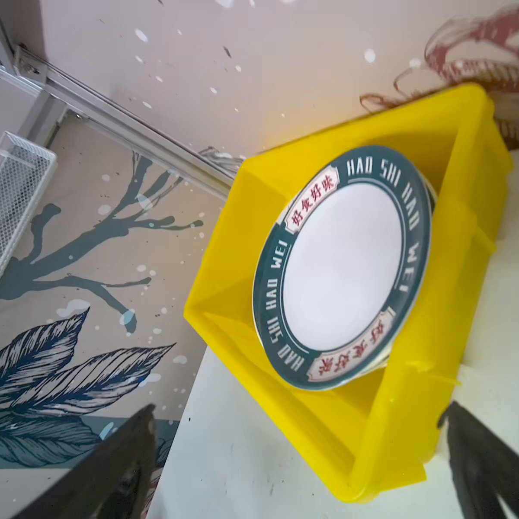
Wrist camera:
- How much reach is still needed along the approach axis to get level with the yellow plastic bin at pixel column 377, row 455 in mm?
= 30
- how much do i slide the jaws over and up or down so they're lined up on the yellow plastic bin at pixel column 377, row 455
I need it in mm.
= right 40 and down 68
